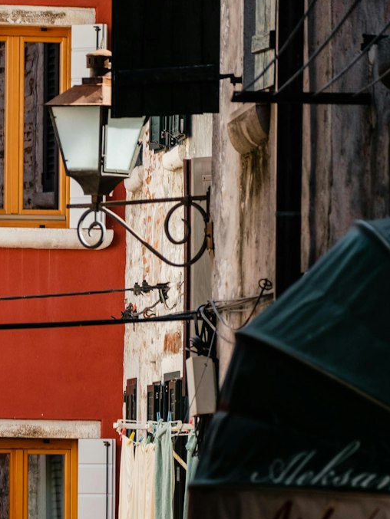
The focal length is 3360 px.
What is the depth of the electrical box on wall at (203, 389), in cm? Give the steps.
Opposite edges: (195, 354), (200, 416)
Actual size ≈ 32.0 cm
Apparent size = √((200 - 195)² + (416 - 354)²) = 62 px
Distance from the camera = focal length × actual size / apparent size = 3360 × 32.0 / 62 = 1734.2 cm
